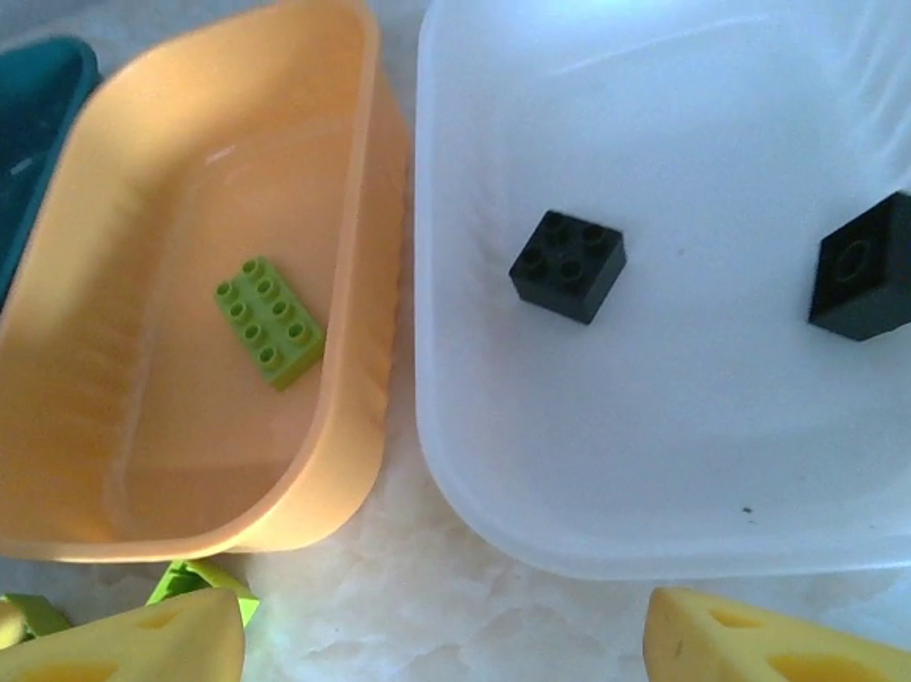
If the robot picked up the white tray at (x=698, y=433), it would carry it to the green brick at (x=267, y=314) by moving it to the left in the frame.
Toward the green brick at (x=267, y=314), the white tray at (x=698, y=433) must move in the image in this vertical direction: up.
